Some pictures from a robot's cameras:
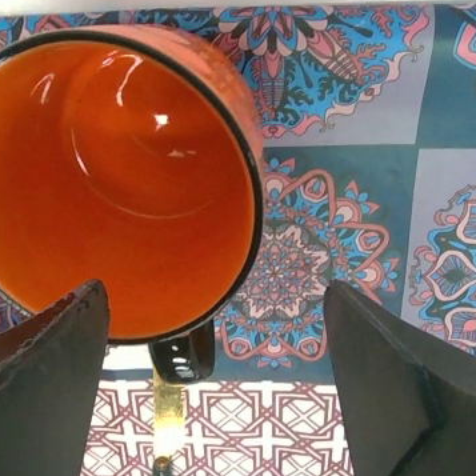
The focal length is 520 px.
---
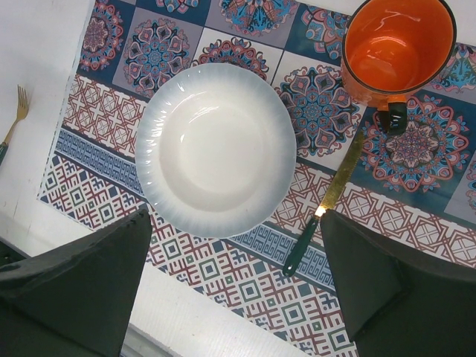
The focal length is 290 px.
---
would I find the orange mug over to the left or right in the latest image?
right
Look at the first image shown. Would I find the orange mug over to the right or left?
left
